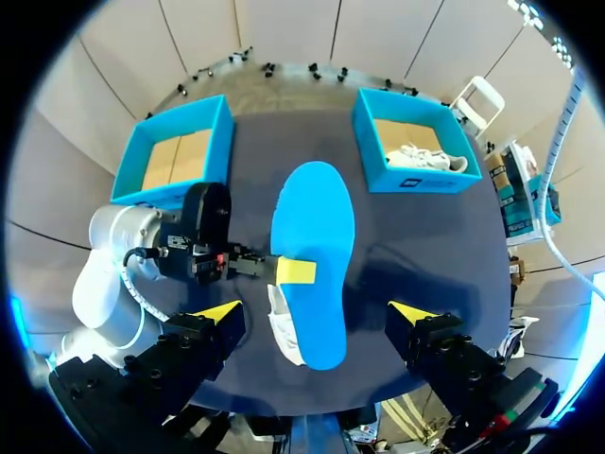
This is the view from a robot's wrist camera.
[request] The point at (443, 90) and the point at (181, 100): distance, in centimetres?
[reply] 305.1
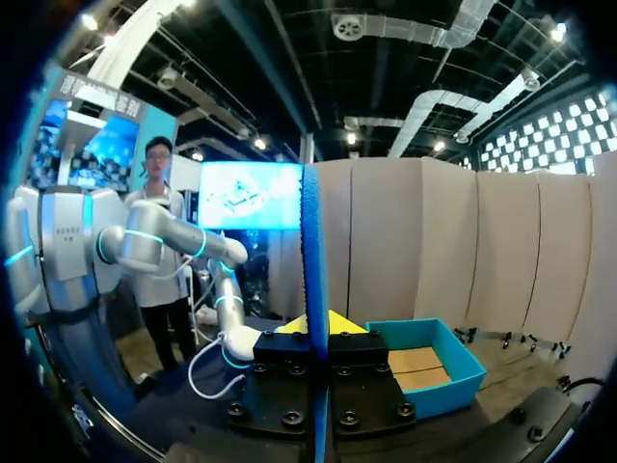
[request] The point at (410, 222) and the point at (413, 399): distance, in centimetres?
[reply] 156.3
